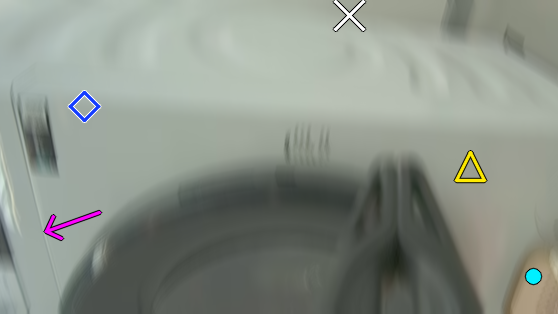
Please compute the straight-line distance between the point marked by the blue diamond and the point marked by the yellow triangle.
38.1 cm
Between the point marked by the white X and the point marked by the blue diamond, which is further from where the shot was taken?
The point marked by the white X
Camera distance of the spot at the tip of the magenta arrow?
49.2 cm
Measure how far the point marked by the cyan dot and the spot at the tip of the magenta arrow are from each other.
56.1 cm
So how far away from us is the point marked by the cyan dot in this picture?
47.9 cm
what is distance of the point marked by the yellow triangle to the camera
43.1 cm
